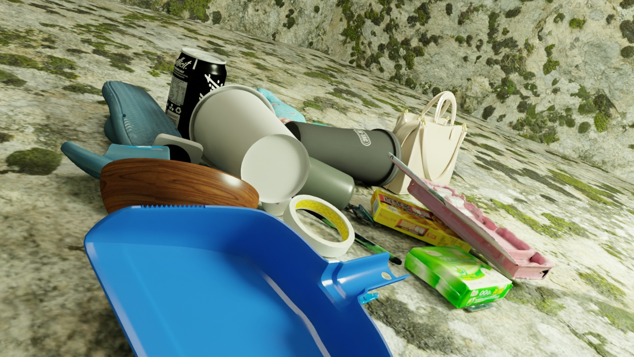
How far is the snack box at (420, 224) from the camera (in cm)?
69.3
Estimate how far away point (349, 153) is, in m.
0.72
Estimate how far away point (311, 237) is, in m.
0.56
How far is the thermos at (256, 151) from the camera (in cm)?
60.2
